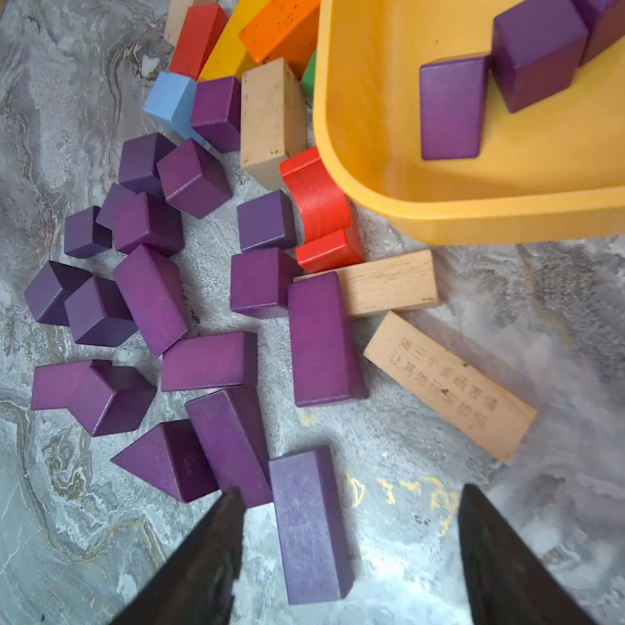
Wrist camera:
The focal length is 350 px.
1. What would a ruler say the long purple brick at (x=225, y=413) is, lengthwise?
0.063 m
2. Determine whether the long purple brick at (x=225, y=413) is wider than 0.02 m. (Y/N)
Y
